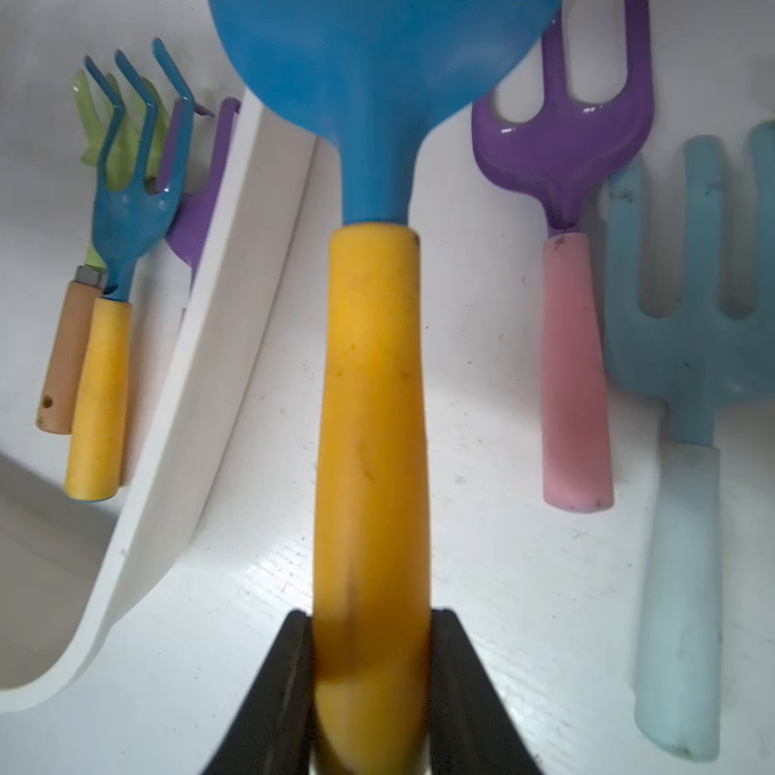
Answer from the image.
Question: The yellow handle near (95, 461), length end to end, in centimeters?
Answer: Roughly 9.8 cm.

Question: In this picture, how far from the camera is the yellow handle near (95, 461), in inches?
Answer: Roughly 8.9 in.

